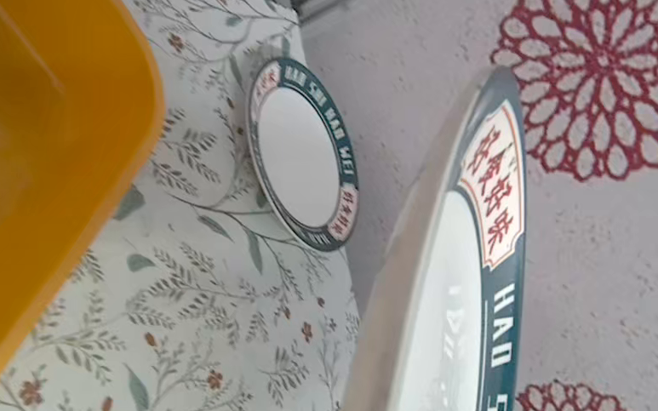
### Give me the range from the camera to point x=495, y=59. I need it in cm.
Point x=495, y=59 sits about 61.0 cm away.

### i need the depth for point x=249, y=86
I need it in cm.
Around 50.7 cm.

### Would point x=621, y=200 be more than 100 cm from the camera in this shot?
no

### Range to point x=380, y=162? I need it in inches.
26.7 in or so.

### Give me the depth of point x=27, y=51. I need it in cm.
Looks like 33.9 cm.

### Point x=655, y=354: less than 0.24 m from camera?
no

